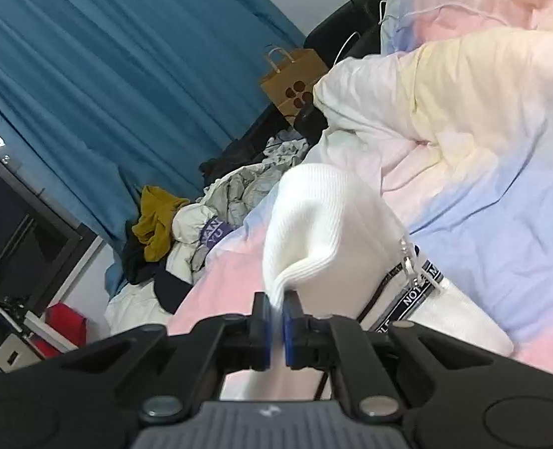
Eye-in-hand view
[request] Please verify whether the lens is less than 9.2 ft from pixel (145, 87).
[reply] yes
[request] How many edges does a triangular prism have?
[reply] Nine edges
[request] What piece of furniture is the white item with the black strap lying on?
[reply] Bed
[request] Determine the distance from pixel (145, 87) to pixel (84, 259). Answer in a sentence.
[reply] It comes to 3 ft.
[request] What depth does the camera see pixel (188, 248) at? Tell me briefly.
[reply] Roughly 4 ft from the viewpoint.
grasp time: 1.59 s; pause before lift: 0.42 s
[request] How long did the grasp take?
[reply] The grasp took 1.59 s.
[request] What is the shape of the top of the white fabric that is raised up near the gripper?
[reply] It is bunched up into a rounded, curved fold.
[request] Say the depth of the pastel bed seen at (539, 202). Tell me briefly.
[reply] Somewhere near 1 ft.
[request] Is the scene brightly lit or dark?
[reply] The scene is brightly lit.
